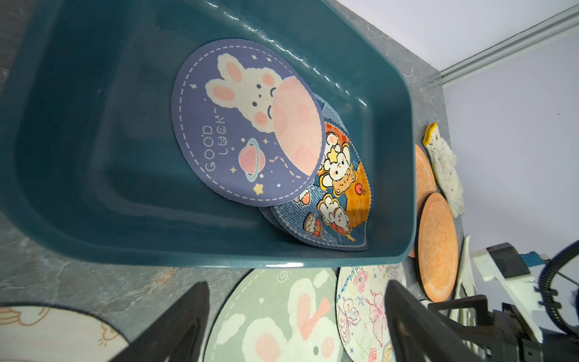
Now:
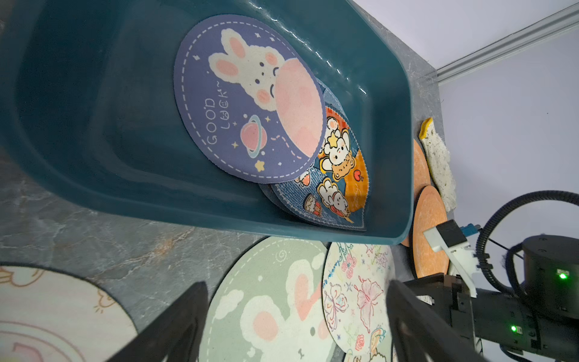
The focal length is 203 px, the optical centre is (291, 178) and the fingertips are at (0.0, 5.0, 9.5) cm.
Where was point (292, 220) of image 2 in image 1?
[291, 242]
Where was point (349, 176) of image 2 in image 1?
[350, 191]
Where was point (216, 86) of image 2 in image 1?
[213, 112]
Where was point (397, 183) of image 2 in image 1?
[399, 196]
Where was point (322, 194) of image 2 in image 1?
[323, 211]
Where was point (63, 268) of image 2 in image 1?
[67, 305]
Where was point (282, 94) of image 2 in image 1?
[279, 114]
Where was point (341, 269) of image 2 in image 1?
[353, 283]
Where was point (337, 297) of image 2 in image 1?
[350, 311]
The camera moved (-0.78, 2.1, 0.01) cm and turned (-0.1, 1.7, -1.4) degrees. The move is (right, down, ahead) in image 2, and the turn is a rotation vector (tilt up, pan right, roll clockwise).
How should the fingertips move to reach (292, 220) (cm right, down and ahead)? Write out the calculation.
Same point in image 1: (291, 242)
Lens distortion: small, but non-square pixels can throw off triangulation
Estimated depth: about 21.1 cm
Right of the camera: about 0.1 cm
Down from the camera: about 4.0 cm
Offset = (right, down, depth) - fingertips = (0.1, 4.0, 21.1) - (0.0, 5.0, 9.5) = (0.1, -1.0, 11.6) cm
Between the fingers? no
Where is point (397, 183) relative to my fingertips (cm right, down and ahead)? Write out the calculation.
Same point in image 1: (399, 196)
Lens distortion: small
Corrected for the turn = (399, 196) rotated by (0.1, -1.7, 1.4) degrees = (391, 198)
Disparity in y = 198 - 183 = 15 px
Pixels from centre = 198 - 178 = 20 px
Depth = (focal length * move down - pixels from centre * move ahead) / disparity = (203 * 2.1 - 20 * 0.01) / 15 = (426.3 - 0.2) / 15 = 426.1 / 15 = 28.4 cm
Right of the camera = (x - centre x) * depth / focal length = (397 - 291) * 28.4 / 203 = 14.8 cm
Down from the camera = (y - centre y) * depth / focal length = (183 - 178) * 28.4 / 203 = 0.7 cm
Offset = (right, down, depth) - fingertips = (14.8, 0.7, 28.4) - (0.0, 5.0, 9.5) = (14.8, -4.3, 18.9) cm
Between the fingers? no
